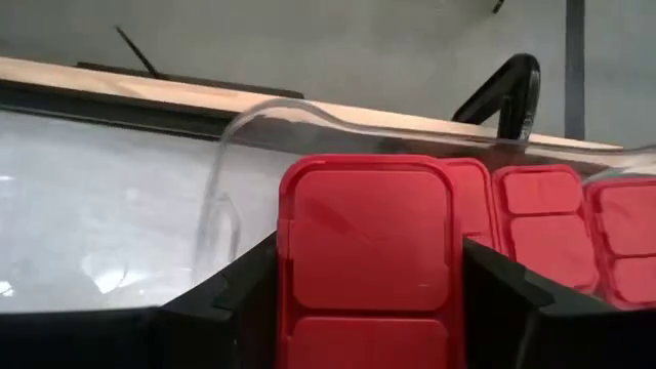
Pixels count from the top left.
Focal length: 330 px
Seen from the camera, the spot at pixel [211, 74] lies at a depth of 1.22 m.
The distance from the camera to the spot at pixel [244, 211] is 0.25 m.
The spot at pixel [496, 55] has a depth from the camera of 1.25 m.
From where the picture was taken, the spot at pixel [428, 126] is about 0.26 m away.
